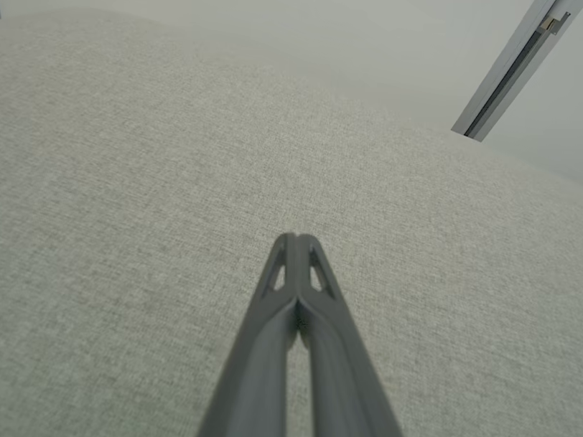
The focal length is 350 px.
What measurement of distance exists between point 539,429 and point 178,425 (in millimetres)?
152

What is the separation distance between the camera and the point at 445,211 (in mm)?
246

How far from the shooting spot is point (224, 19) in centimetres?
64.0

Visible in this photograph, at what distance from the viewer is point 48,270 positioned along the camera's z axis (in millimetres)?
146

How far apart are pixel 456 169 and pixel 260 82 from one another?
0.197 m

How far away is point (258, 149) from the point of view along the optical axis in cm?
23.9

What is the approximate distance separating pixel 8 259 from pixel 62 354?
5.0 centimetres

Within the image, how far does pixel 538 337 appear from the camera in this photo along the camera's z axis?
0.183 metres

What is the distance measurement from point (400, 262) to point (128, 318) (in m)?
0.137

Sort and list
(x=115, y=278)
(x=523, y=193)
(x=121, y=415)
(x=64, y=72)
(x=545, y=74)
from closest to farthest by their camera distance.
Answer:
(x=121, y=415) → (x=115, y=278) → (x=64, y=72) → (x=523, y=193) → (x=545, y=74)

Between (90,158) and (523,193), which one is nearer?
(90,158)

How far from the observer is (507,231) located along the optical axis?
25.0 centimetres

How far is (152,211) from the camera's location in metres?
0.179

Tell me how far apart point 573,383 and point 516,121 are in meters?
0.629

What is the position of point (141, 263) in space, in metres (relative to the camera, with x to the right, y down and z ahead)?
(-0.065, 0.020, 0.157)

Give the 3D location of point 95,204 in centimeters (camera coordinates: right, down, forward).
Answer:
(-9.4, -0.7, 17.4)

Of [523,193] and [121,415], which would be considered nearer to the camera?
[121,415]

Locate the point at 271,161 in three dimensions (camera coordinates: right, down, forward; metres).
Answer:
(-0.012, -0.038, 0.234)

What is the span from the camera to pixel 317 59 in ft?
2.138

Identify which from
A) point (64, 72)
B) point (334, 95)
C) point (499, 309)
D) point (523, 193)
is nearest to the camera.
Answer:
point (499, 309)

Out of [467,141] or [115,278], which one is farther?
[467,141]

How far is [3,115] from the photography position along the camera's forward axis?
0.684 feet

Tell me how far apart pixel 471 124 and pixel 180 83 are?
0.602 meters
